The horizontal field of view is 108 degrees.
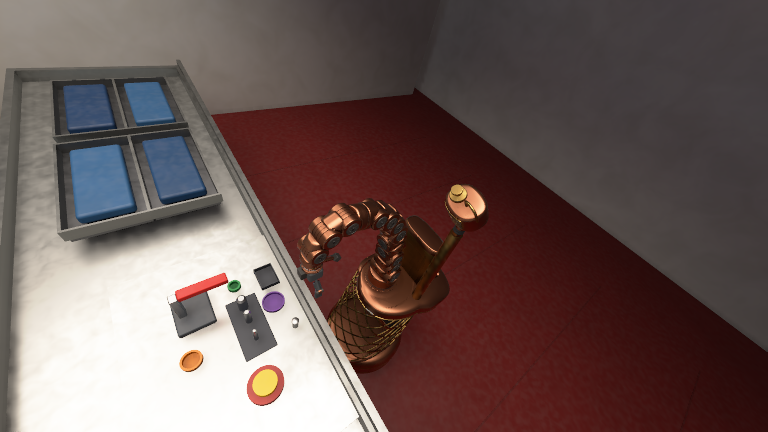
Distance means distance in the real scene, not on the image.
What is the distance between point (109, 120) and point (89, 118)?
0.332 feet

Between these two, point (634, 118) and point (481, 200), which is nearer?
point (481, 200)

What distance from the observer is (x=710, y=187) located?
293.7cm

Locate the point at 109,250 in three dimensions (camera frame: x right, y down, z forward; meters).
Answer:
(-1.330, 0.167, 1.358)

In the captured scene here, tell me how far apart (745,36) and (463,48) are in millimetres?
3101

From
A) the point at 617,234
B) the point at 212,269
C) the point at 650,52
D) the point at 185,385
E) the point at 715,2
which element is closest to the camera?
the point at 185,385

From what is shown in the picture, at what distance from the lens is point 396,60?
4716 mm

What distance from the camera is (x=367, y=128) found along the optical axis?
167.11 inches

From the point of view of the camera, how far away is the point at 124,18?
8.551ft

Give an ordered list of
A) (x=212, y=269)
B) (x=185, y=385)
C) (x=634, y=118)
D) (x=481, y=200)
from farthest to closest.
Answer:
(x=634, y=118) → (x=212, y=269) → (x=185, y=385) → (x=481, y=200)

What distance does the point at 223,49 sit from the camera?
321.3 centimetres

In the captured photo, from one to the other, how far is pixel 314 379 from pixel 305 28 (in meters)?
3.956

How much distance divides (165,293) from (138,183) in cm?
73.9

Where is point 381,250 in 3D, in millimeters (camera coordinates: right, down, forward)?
(-11, 151, 1226)

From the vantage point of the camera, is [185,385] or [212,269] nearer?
[185,385]

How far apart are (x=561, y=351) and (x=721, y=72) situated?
119.65 inches

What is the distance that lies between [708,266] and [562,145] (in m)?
2.074

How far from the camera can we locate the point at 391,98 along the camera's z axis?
5.145 meters

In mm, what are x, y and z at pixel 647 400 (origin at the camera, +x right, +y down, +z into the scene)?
(2179, 1526, 2318)

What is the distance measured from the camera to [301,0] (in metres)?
3.326

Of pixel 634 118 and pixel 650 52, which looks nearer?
pixel 650 52

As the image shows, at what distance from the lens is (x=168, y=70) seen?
2.465 m

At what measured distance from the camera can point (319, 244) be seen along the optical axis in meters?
0.822
